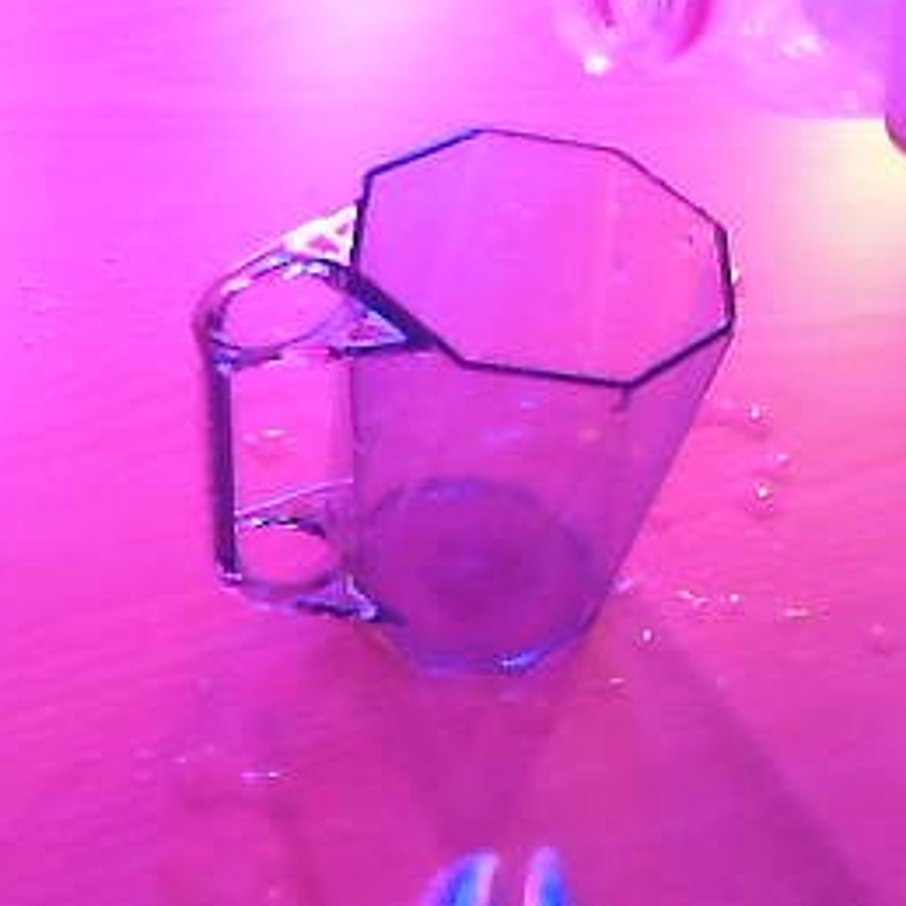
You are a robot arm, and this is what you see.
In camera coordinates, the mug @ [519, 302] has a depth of 33.2 cm.
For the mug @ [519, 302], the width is 9.5 cm.
